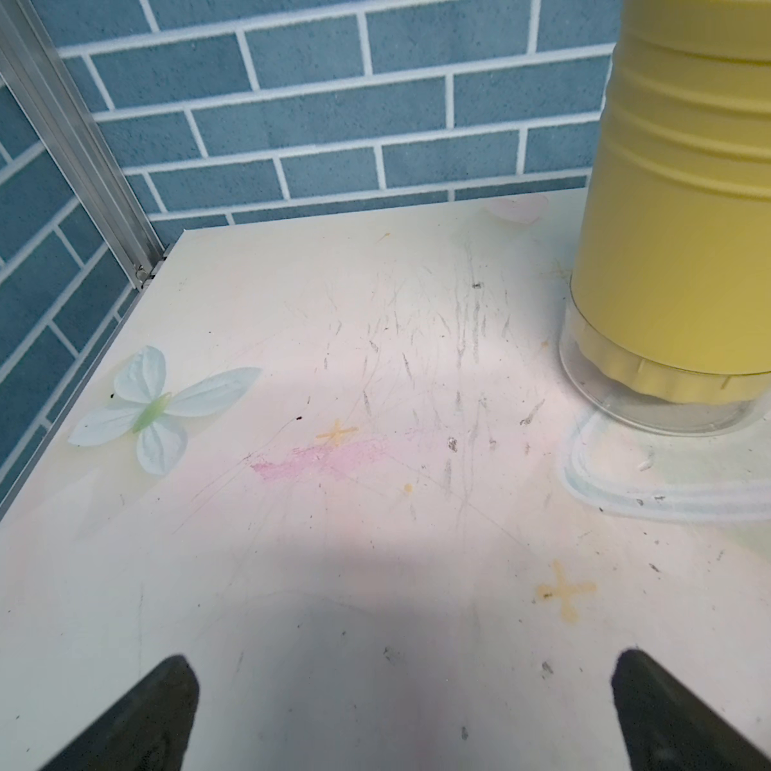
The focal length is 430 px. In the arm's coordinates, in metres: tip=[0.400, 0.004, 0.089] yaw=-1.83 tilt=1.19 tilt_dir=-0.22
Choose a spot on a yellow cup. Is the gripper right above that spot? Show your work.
Yellow cup: at (768, 200)
Going straight down, the gripper lands at: (424, 721)
Gap right in the picture ≈ 0.110 m
Gap up in the picture ≈ 0.101 m
Picture right, in the arm's axes = (cos(yaw), sin(yaw)) = (cos(-1.83), sin(-1.83)) = (-0.256, -0.967)
Picture up, in the arm's axes = (-sin(yaw), cos(yaw)) = (0.967, -0.256)
Move = gap right × picture right + gap up × picture up = 0.110 × (-0.256, -0.967) + 0.101 × (0.967, -0.256) = (0.070, -0.132) m
New position = tip + move = (0.400, 0.004) + (0.070, -0.132) = (0.470, -0.128) m
Distance to move = √(0.070² + (-0.132)²) = 0.149 m
Lined up (within 0.02 m)? 0.149 ≥ 0.02, so no
